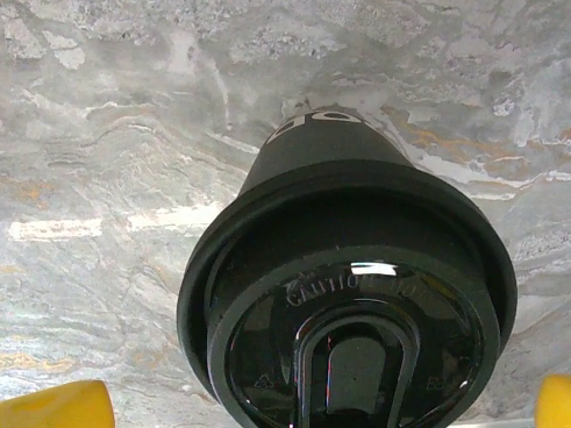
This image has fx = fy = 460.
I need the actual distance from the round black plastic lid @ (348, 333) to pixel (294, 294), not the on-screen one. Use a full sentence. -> Between the round black plastic lid @ (348, 333) and pixel (294, 294), the distance is 1.4 centimeters.
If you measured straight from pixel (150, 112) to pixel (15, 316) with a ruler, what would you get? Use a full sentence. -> The 3D distance between pixel (150, 112) and pixel (15, 316) comes to 14.5 centimeters.
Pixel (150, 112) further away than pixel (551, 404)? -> Yes
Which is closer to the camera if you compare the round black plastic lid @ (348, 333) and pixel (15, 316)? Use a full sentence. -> Comparing the round black plastic lid @ (348, 333) with pixel (15, 316), the nearer to the camera is the round black plastic lid @ (348, 333).
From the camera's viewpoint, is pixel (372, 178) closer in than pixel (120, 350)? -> Yes
